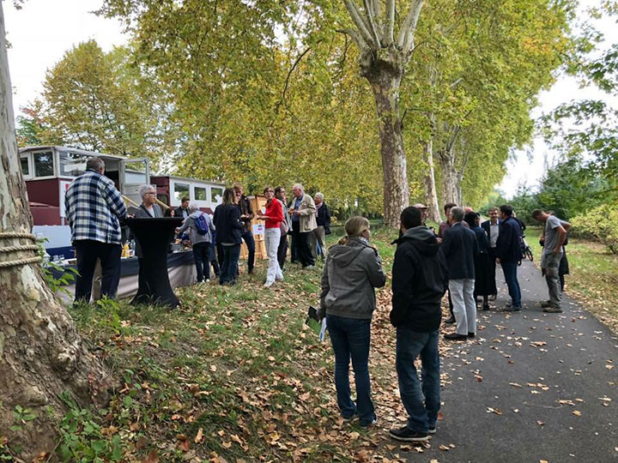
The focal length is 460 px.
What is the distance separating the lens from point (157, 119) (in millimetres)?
31562

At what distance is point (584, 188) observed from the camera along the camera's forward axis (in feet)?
40.1

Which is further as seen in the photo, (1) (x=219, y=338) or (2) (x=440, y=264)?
(1) (x=219, y=338)

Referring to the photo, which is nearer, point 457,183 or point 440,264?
point 440,264

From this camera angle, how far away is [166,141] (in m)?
31.5

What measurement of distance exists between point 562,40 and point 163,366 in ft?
80.7

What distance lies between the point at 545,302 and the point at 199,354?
800cm

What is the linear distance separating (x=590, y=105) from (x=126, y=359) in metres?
12.9

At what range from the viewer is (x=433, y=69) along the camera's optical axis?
771 inches

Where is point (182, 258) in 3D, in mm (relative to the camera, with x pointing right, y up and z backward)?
(-2419, -517, -8875)

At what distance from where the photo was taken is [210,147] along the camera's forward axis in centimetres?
1345

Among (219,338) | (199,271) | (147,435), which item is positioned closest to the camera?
(147,435)

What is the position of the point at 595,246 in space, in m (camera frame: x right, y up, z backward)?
(15.10, -0.79, -24.50)

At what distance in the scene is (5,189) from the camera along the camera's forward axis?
3.28 m

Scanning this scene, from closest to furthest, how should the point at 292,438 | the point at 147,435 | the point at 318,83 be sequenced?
the point at 147,435, the point at 292,438, the point at 318,83

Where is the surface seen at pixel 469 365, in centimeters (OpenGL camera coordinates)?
(222, -186, -644)

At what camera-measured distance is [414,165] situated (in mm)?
27875

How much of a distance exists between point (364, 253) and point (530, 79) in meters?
26.3

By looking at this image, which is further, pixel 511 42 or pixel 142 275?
pixel 511 42

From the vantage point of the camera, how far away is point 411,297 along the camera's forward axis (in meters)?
4.22

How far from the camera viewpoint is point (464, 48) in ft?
61.0

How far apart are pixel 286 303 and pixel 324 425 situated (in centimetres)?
373

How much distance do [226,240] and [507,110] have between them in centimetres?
1900
